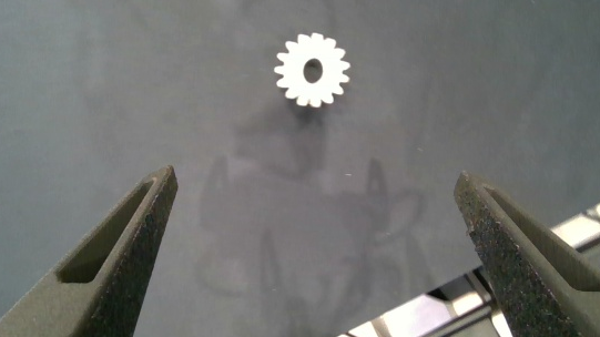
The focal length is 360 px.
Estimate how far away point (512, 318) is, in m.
0.093
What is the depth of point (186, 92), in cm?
23.8
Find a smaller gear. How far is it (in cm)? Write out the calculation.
Position in the image: (314, 52)
Endpoints: (309, 104), (314, 33)
Size in the image = √((314 − 309)² + (104 − 33)²) = 71 px
Actual size ≈ 4.1 cm
Distance = focal length × actual size / size in the image = 360 × 4.1 / 71 = 20.8 cm
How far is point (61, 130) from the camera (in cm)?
23.9
